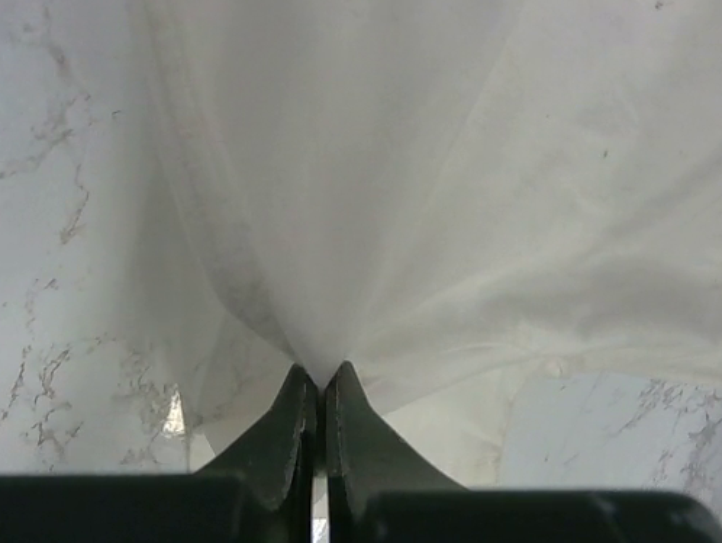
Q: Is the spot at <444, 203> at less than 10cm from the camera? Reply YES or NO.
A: NO
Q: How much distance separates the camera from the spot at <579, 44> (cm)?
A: It's roughly 27.7cm from the lens.
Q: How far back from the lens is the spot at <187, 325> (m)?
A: Around 0.233m.
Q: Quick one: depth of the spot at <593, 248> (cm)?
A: About 31.4cm.
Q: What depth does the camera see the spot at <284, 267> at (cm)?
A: Close to 24.0cm.
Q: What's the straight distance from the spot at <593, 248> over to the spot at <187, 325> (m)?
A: I get 0.216m.
